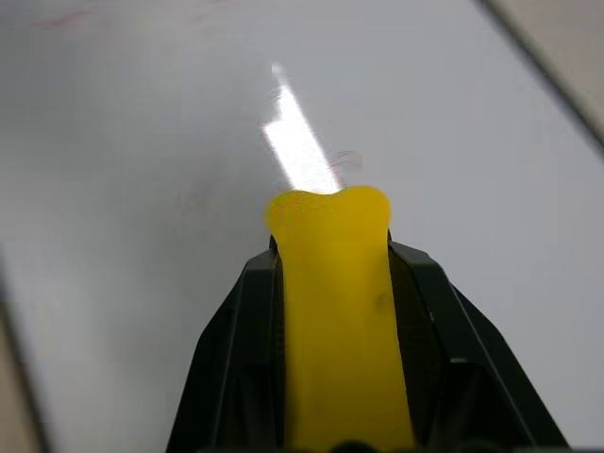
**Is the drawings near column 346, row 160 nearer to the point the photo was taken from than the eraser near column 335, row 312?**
no

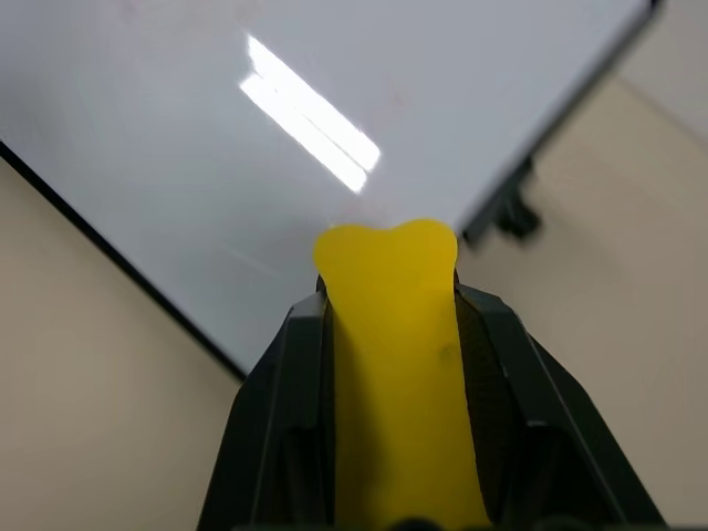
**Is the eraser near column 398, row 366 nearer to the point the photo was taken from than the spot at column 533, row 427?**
no

